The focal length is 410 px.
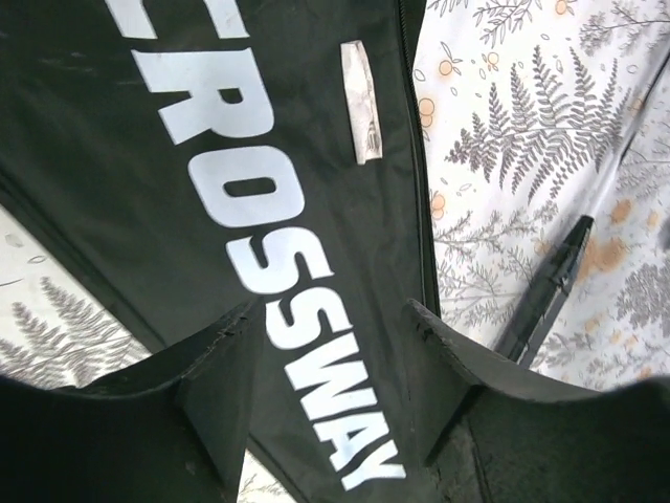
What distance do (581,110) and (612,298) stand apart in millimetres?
185

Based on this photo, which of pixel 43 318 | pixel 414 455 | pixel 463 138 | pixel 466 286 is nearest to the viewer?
pixel 43 318

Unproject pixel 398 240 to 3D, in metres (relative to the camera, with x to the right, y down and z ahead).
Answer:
(0.038, -0.009, 0.252)

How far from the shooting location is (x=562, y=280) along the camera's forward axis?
0.984 feet

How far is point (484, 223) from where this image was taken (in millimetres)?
283

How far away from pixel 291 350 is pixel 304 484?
11.0 cm

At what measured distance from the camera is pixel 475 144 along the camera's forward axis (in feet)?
0.850

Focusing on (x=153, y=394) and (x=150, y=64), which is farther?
(x=150, y=64)

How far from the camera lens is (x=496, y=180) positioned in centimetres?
27.5

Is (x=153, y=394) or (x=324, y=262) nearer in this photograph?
(x=153, y=394)

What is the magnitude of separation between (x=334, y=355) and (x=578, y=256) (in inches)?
7.67

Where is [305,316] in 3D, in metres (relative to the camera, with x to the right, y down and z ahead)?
(-0.019, 0.037, 0.248)

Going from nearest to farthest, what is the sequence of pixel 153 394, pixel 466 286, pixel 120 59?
pixel 153 394
pixel 120 59
pixel 466 286

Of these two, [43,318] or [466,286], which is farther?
[466,286]

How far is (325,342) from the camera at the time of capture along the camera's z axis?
0.260m

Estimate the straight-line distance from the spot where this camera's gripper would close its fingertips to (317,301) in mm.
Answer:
100

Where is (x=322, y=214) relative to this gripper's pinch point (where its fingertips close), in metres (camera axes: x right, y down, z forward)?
(-0.006, -0.042, 0.081)

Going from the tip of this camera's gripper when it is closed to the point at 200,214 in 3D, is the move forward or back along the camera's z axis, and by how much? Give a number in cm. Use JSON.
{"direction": "forward", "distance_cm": 5.6}

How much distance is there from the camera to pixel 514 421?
0.185ft

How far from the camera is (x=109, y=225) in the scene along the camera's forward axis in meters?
0.190

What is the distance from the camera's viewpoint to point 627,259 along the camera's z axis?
358mm

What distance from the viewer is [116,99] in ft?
0.577

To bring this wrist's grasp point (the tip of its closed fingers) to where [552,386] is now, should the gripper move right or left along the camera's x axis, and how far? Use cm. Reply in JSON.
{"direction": "right", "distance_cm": 4.2}

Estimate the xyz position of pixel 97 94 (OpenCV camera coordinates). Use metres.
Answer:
(-0.102, -0.069, 0.173)

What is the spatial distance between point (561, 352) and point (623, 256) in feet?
0.329

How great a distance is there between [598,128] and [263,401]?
11.83 inches
